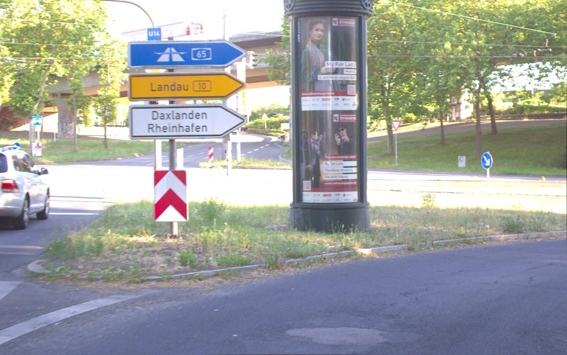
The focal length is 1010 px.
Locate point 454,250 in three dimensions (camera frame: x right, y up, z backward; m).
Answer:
(3.07, -1.34, -17.98)

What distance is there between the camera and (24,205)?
1783 cm

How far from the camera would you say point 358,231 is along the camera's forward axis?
718 inches

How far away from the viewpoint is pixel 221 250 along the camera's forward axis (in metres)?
14.0

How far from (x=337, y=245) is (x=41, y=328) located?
26.9ft

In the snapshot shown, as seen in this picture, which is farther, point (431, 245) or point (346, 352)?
point (431, 245)

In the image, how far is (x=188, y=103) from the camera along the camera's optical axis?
48.7 ft

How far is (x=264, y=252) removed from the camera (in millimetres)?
14275

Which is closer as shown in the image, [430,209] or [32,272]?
[32,272]

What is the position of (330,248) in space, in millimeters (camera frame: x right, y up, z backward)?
(764, -1165, -15819)

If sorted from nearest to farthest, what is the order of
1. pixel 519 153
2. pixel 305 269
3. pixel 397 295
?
pixel 397 295 → pixel 305 269 → pixel 519 153

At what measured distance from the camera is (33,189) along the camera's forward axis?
724 inches

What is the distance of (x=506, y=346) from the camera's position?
8.95 meters

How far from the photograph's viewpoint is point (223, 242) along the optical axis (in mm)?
14076

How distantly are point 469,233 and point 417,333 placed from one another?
10.6m

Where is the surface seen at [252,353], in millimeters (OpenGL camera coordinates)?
(-235, -1427, -8130)

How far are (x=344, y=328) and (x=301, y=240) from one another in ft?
24.3

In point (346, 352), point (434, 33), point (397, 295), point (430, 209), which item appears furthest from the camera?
point (434, 33)

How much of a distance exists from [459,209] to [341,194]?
22.1 ft

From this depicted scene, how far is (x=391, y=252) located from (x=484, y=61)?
5336 cm

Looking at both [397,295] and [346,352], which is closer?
[346,352]

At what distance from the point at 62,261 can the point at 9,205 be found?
517 centimetres

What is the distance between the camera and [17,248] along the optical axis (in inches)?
601
